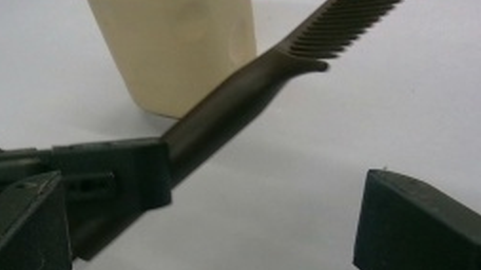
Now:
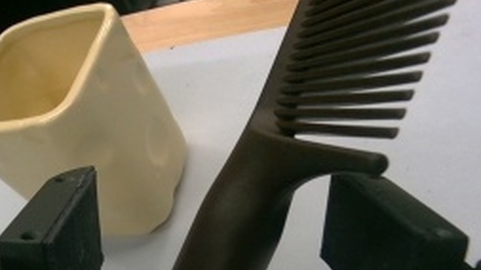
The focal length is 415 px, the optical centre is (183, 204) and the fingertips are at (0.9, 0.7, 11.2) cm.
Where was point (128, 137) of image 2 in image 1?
[219, 23]
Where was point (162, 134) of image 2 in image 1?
[243, 37]
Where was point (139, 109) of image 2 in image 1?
[233, 6]
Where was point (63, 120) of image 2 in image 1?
out of view
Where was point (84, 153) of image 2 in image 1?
[182, 23]
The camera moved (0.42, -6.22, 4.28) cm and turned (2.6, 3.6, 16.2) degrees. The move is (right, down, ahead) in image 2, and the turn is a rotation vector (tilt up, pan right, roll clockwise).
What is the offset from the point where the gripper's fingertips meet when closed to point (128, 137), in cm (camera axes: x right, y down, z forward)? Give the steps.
Match in image 1: (219, 23)
Lens distortion: small
Corrected for the turn = (219, 23) rotated by (-2.6, -3.6, -16.2) degrees = (144, 46)
Shift in y = 46 - 137 = -91 px
Pixels from centre = 46 - 204 = -158 px
Depth = (focal length * move down - pixels from centre * move ahead) / shift = (415 * (-6.22) - (-158) * 4.28) / (-91) = (-2581.3 - (-676.24)) / (-91) = -1905.06 / (-91) = 20.9 cm
Right of the camera = (x - centre x) * depth / focal length = (128 - 183) * 20.9 / 415 = -2.8 cm
Down from the camera = (y - centre y) * depth / focal length = (137 - 204) * 20.9 / 415 = -3.4 cm
From the fingertips = (right, down, depth) - fingertips = (-2.8, -3.4, 20.9) - (0.9, 0.7, 11.2) = (-3.7, -4.1, 9.7) cm
Would the fingertips close on that exact spot? no
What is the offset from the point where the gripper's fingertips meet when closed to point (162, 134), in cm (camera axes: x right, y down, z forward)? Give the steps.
Match in image 1: (243, 37)
Lens distortion: small
Corrected for the turn = (243, 37) rotated by (-2.6, -3.6, -16.2) degrees = (171, 53)
Shift in y = 53 - 134 = -81 px
Pixels from centre = 53 - 204 = -151 px
Depth = (focal length * move down - pixels from centre * move ahead) / shift = (415 * (-6.22) - (-151) * 4.28) / (-81) = (-2581.3 - (-646.28)) / (-81) = -1935.02 / (-81) = 23.9 cm
Right of the camera = (x - centre x) * depth / focal length = (162 - 183) * 23.9 / 415 = -1.2 cm
Down from the camera = (y - centre y) * depth / focal length = (134 - 204) * 23.9 / 415 = -4.0 cm
From the fingertips = (right, down, depth) - fingertips = (-1.2, -4.0, 23.9) - (0.9, 0.7, 11.2) = (-2.1, -4.7, 12.7) cm
Would the fingertips close on that exact spot? no
